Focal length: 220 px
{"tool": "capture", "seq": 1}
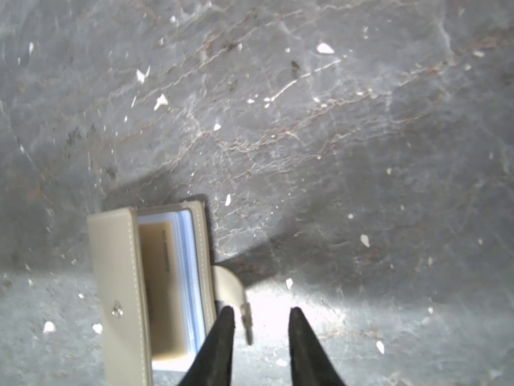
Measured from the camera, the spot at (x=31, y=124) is 19 cm away.
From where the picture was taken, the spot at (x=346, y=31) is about 12 cm away.
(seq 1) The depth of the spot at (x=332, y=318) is 13 cm.
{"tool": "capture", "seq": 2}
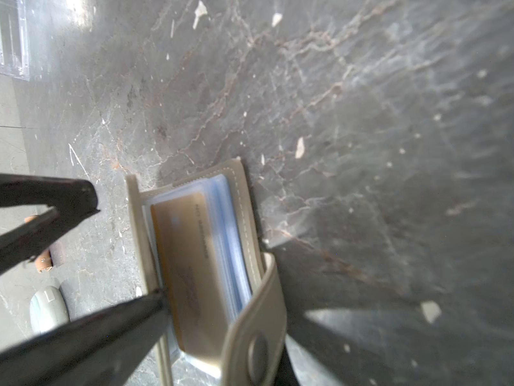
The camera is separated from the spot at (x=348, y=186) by 7 cm.
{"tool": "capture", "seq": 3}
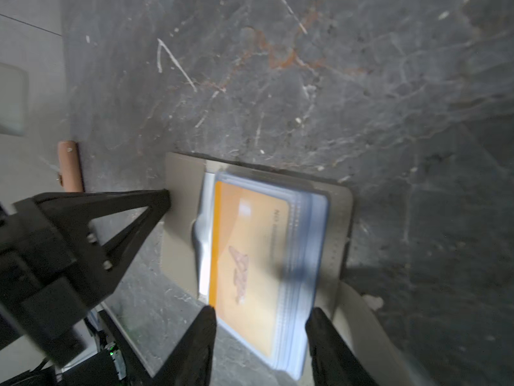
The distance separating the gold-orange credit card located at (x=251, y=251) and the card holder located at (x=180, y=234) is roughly 9 cm.
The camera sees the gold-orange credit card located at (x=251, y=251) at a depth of 12 cm.
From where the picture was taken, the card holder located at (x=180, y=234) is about 19 cm away.
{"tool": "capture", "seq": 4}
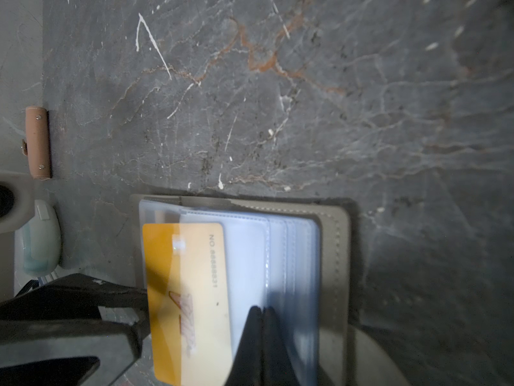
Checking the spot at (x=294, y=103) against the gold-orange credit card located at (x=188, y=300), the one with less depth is the spot at (x=294, y=103).
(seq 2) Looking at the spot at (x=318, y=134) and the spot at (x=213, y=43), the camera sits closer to the spot at (x=318, y=134).
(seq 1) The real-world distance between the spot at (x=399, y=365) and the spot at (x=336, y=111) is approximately 14 cm.
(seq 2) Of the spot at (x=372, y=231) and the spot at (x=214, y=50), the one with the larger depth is the spot at (x=214, y=50).
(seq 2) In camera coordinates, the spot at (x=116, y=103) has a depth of 17 cm.
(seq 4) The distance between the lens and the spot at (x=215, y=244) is 11 cm.
